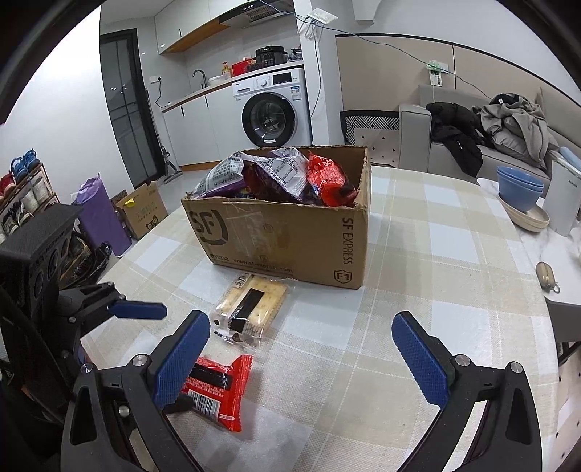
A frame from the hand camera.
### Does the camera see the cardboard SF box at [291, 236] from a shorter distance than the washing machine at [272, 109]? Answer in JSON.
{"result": true}

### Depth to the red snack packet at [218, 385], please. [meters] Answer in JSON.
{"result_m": 0.128}

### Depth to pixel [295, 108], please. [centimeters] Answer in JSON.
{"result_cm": 160.1}

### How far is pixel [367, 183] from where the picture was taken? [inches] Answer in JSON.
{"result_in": 8.8}

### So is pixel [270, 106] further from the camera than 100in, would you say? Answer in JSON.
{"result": false}

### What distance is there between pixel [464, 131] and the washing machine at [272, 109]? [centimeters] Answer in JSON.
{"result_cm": 161.7}

